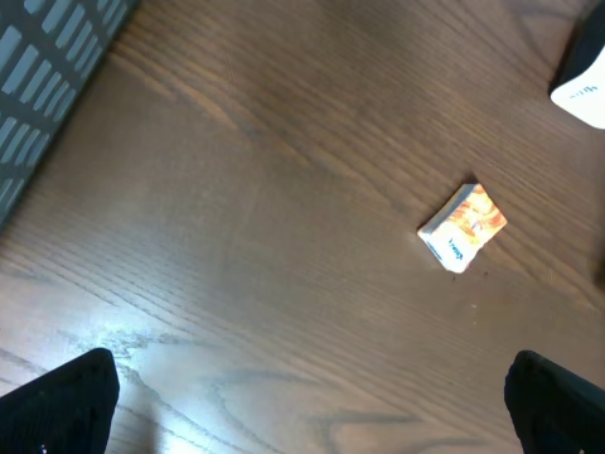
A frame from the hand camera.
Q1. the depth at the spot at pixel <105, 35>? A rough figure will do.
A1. about 0.33 m

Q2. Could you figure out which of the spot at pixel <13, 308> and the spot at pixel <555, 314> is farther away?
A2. the spot at pixel <555, 314>

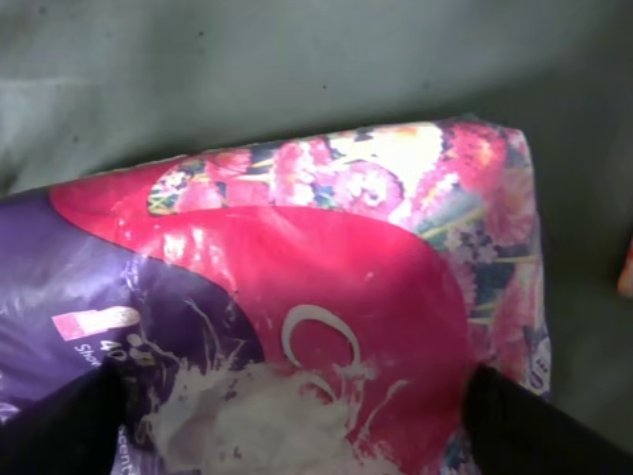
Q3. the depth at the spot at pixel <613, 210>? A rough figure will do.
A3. about 0.13 m

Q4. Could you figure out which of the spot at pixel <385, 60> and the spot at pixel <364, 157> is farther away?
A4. the spot at pixel <385, 60>

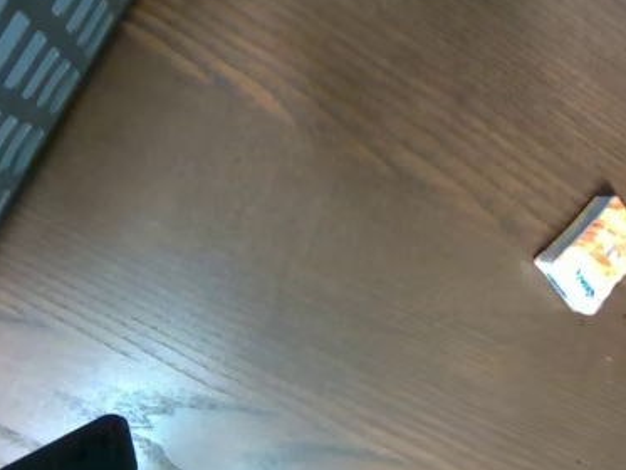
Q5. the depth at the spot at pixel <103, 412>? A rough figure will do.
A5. about 0.36 m

